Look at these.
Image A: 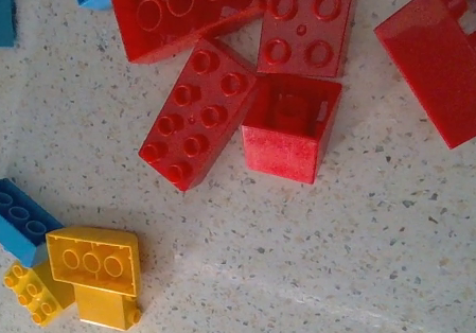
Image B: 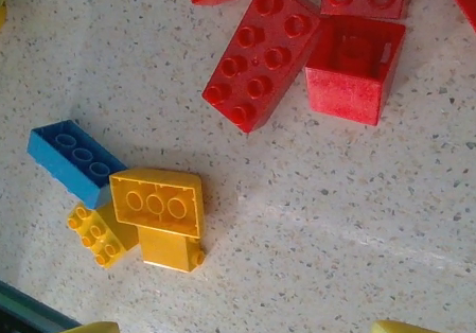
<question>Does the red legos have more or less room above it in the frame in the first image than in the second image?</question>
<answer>more</answer>
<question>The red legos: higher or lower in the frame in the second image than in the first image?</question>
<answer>higher</answer>
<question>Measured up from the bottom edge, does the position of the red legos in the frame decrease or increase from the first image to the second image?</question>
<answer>increase</answer>
